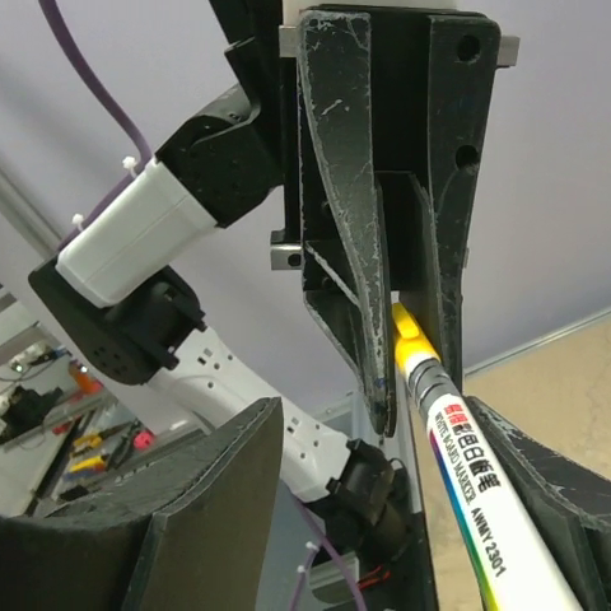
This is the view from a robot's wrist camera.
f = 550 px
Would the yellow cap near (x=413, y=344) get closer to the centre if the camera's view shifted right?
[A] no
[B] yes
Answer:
B
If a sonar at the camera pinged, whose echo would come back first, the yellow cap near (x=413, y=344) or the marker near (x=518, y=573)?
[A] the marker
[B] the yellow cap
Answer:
A
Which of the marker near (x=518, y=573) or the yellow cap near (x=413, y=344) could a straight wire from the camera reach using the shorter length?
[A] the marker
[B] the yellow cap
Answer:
A
